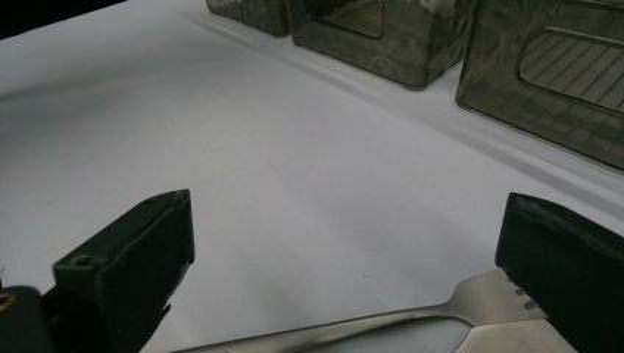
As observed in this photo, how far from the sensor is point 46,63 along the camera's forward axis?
354 millimetres

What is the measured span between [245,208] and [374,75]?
14.9cm

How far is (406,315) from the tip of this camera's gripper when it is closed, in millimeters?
61

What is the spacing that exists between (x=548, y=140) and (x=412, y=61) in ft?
0.319

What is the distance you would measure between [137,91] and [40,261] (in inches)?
6.54

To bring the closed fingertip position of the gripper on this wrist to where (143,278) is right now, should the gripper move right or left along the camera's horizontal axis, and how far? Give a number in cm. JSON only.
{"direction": "left", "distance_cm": 4.3}

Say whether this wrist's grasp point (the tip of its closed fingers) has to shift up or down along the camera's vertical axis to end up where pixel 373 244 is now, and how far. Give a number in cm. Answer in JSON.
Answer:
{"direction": "down", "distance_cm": 2.7}

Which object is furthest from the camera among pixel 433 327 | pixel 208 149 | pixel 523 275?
pixel 208 149

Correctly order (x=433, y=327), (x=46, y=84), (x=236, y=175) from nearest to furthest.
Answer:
1. (x=433, y=327)
2. (x=236, y=175)
3. (x=46, y=84)

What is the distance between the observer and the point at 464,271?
140mm

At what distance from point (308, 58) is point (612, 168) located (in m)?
0.224

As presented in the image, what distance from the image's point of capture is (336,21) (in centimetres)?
26.5

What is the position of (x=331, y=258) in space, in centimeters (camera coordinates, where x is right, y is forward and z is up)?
(1.0, 15.3, -3.9)

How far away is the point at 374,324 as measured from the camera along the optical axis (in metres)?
0.129

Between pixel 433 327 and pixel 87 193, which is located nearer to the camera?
pixel 433 327

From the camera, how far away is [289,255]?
157 millimetres

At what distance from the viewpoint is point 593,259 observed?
2.40 inches

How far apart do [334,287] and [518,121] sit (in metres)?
0.150

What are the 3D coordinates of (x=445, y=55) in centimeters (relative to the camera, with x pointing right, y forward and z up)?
(9.7, 23.3, 8.8)

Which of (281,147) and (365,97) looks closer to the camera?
(281,147)

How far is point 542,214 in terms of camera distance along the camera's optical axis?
70 millimetres

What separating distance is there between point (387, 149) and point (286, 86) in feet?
0.354

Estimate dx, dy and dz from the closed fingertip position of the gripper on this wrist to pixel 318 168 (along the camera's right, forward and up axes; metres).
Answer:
(-0.005, 0.081, 0.011)

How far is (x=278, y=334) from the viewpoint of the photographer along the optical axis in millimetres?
132

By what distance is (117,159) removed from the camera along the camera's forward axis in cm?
22.5

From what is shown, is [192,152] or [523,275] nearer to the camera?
[523,275]

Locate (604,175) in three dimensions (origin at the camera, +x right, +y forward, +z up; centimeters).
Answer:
(15.3, 16.6, 0.0)
